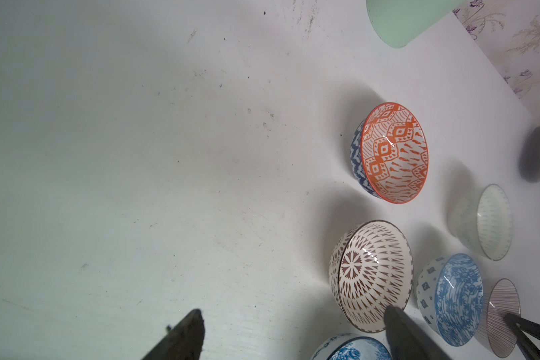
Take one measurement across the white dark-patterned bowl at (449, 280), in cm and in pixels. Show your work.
Physical size ~ 11.7 cm
Edge pixels: (445, 257), (456, 346)
Size in pixels = sqrt((456 - 445)**2 + (346 - 257)**2) = 90 px
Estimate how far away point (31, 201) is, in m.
0.174
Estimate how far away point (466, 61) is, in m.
0.469
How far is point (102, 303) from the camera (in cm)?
18.9
